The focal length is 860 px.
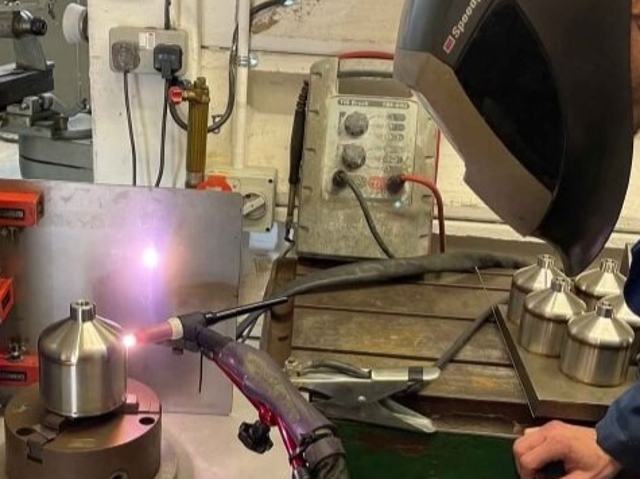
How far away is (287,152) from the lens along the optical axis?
182 cm

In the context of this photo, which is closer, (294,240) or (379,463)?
(379,463)

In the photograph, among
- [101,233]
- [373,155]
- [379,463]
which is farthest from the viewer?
[373,155]

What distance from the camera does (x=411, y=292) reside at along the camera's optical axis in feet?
4.51

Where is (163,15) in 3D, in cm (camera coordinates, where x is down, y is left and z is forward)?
(-43, 30, 167)

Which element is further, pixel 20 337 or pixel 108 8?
pixel 108 8

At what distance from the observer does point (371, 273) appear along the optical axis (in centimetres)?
136

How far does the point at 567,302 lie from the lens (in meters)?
1.14

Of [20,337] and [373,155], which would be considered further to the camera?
[373,155]

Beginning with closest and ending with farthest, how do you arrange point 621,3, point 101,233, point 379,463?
point 621,3
point 379,463
point 101,233

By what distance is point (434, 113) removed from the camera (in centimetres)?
80

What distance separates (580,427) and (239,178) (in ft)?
2.99

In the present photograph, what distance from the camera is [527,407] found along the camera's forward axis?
104 cm

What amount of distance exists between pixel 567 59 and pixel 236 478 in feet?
2.25

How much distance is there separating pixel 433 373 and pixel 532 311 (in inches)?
7.7

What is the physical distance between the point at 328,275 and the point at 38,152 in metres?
1.18

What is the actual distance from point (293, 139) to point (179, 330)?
0.64 meters

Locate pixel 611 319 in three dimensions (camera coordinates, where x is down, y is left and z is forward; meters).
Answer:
(0.10, -0.36, 1.08)

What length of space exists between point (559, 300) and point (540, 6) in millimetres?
538

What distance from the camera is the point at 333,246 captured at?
151 centimetres

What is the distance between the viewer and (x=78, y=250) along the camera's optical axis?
1187 mm

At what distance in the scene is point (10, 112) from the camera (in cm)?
195

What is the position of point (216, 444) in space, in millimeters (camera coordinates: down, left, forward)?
(282, 142, 1184)
